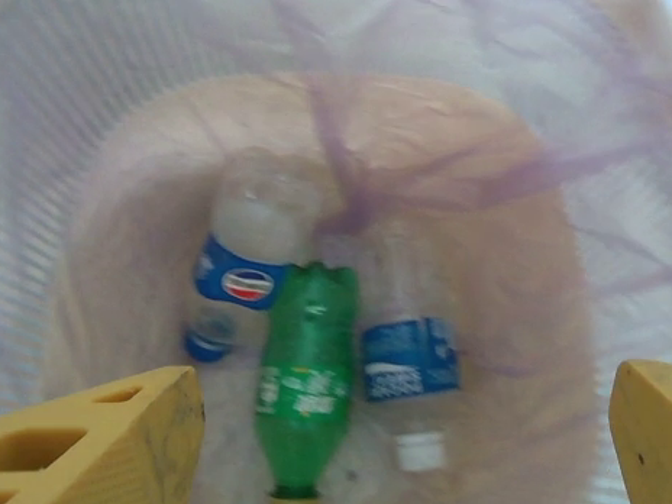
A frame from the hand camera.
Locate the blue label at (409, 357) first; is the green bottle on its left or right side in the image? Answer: left
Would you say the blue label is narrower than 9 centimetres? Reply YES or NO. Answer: YES
